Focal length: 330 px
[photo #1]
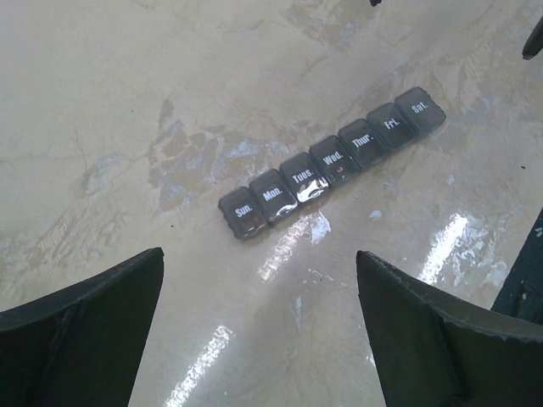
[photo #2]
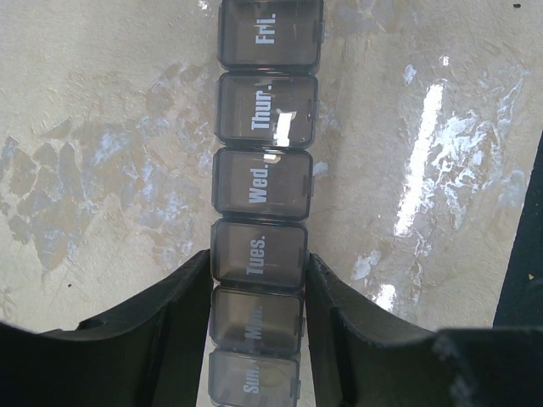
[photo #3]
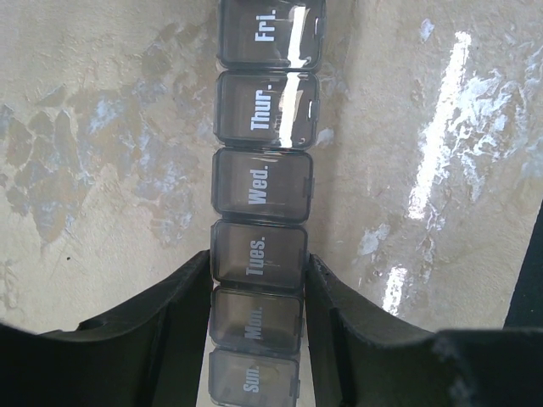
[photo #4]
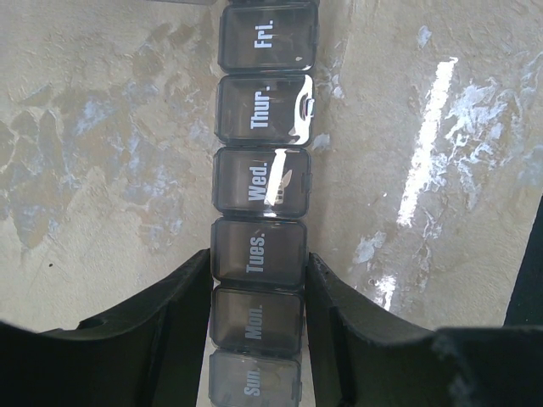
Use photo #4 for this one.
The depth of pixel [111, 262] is 0.191m.
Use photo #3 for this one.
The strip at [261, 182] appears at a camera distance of 0.129m.
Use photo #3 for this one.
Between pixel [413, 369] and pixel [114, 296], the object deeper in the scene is pixel [114, 296].
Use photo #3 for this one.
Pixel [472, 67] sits 0.157m from the camera.
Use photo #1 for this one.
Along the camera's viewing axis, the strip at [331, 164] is 0.267m out.
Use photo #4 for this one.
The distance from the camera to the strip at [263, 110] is 0.127m.
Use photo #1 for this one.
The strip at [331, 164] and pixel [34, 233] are 0.275m apart.
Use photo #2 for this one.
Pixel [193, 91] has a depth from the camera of 0.195m.
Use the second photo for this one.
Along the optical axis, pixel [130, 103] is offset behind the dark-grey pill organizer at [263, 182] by 0.072m.
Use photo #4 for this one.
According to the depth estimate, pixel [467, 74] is 0.156m from the camera.
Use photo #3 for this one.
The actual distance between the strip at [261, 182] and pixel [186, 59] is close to 0.101m.
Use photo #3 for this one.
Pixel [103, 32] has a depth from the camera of 0.191m.
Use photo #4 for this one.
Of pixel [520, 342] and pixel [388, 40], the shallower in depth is pixel [520, 342].
